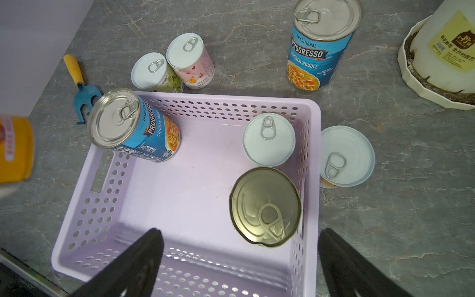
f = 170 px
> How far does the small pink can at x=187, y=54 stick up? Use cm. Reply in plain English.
Its top is 6.2 centimeters up.
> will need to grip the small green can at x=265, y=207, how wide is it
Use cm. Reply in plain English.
7.3 centimeters or so.
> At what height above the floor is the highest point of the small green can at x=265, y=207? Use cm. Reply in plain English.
Its top is 10.7 centimeters up.
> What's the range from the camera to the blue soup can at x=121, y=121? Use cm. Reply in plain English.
About 22.5 centimeters.
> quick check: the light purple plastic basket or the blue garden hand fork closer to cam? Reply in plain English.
I'd say the light purple plastic basket.
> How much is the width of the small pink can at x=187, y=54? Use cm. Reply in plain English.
Close to 6.8 centimeters.
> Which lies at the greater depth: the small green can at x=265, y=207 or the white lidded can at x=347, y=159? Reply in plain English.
Probably the white lidded can.
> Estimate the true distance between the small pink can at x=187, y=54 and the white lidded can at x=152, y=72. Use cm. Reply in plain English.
It's about 7.2 centimeters.
